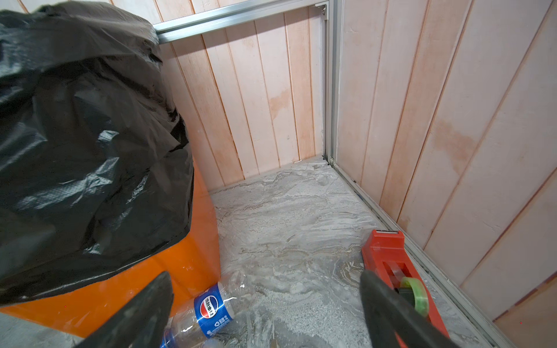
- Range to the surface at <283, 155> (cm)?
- 61.5 cm
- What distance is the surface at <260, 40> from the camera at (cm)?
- 44.5 cm
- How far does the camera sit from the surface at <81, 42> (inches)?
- 4.9 in
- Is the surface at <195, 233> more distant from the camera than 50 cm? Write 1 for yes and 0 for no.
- 0
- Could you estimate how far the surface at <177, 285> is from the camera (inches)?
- 11.6 in
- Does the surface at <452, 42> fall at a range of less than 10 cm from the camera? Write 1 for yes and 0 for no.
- 0
